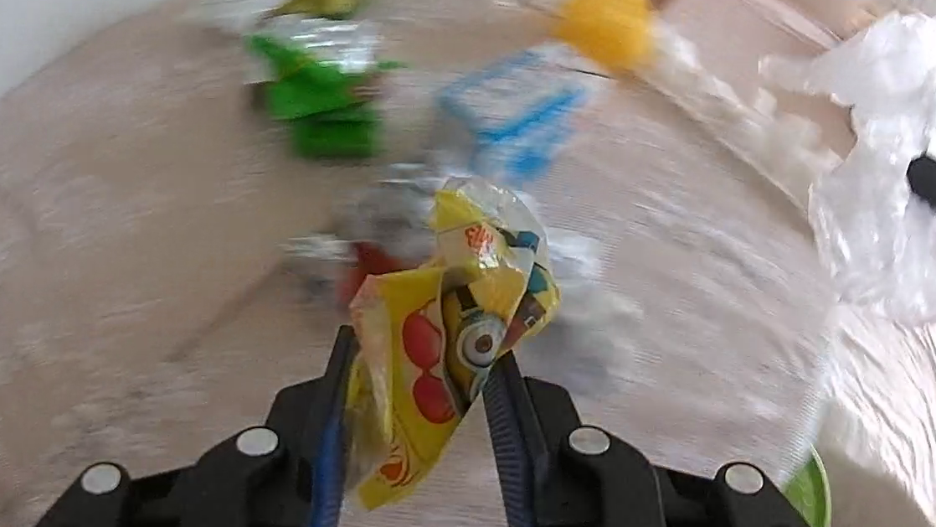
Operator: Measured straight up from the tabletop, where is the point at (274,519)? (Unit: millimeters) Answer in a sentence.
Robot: Its height is 160 mm.
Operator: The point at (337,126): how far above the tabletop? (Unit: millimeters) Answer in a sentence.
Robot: Its height is 22 mm.
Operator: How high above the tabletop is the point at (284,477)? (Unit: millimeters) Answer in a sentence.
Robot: Its height is 156 mm.
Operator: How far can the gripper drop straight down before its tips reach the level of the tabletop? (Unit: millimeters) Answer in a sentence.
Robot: The drop is 110 mm.
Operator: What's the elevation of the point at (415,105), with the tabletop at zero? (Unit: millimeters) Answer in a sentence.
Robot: Its height is 0 mm.
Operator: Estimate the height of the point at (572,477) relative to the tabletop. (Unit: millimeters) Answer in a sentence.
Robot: It's 161 mm up.
